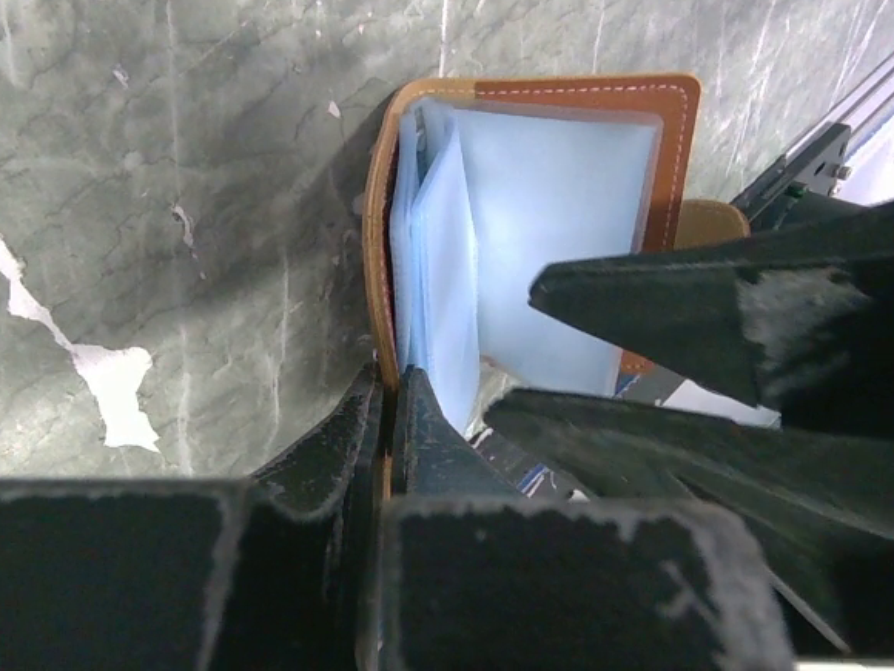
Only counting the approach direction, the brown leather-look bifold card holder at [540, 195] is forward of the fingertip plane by 5.4 cm.
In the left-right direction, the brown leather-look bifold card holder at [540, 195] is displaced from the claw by 3.2 cm to the right.
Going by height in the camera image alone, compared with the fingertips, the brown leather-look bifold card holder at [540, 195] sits higher.
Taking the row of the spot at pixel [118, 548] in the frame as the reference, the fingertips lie above it.
